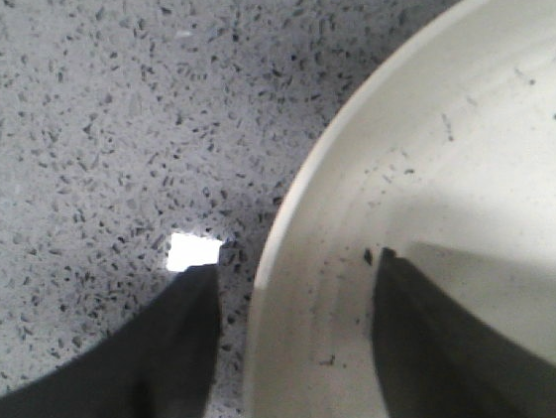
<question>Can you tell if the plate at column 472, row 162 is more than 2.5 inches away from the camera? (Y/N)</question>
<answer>Y</answer>
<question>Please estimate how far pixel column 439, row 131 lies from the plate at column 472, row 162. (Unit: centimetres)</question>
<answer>Approx. 1.2 centimetres</answer>
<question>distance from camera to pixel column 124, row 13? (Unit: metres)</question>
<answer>Approx. 0.134 metres</answer>
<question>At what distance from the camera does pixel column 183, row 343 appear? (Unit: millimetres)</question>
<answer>Approx. 91 millimetres</answer>
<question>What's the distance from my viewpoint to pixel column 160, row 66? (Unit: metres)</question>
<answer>Approx. 0.134 metres</answer>
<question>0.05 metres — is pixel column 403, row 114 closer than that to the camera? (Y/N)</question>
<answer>N</answer>
